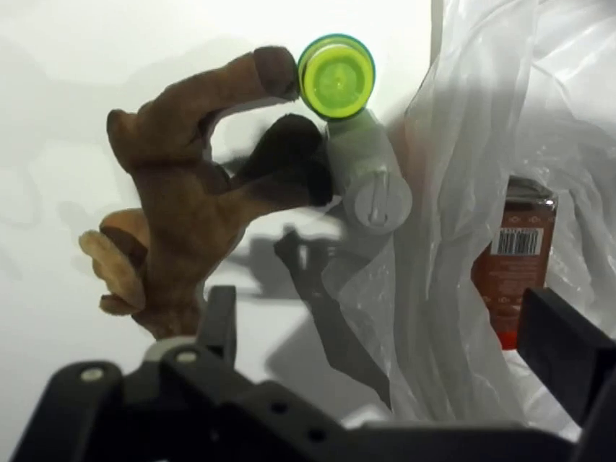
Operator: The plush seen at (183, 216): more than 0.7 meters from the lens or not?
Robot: no
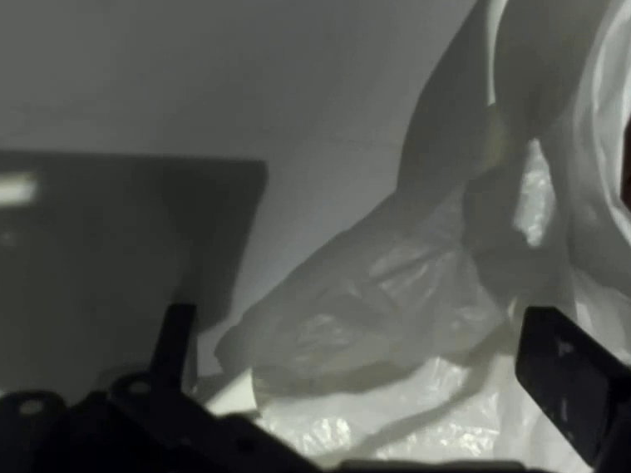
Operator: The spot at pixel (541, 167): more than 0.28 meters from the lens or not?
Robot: no
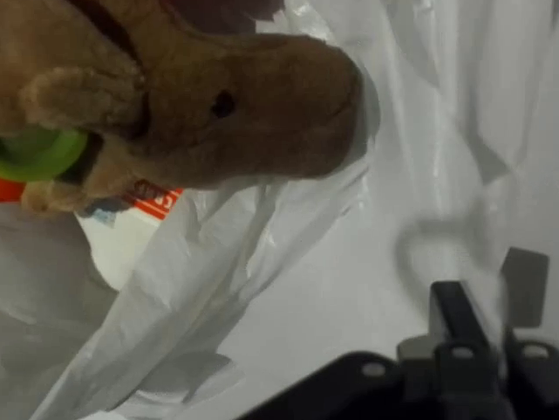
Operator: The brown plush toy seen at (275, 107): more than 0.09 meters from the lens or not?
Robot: yes
